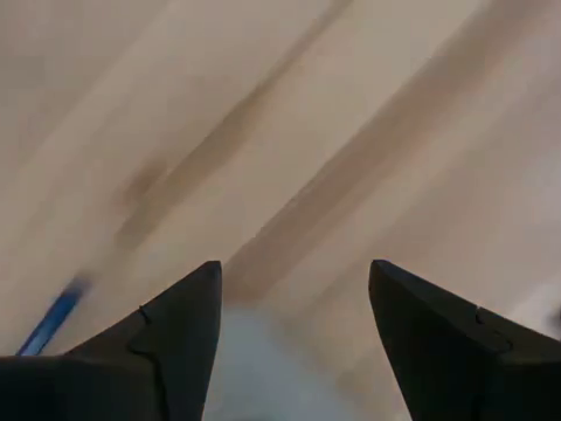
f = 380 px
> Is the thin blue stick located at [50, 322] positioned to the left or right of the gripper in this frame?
Should be left.
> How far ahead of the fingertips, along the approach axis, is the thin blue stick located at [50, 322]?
It's 4.7 centimeters.
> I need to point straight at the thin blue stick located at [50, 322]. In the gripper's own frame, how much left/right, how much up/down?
The gripper should go 10.7 centimeters to the left and 4.9 centimeters down.
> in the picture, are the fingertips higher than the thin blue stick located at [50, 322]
Yes.
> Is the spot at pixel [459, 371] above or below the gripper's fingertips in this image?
The spot at pixel [459, 371] appears below the gripper's fingertips in the image.
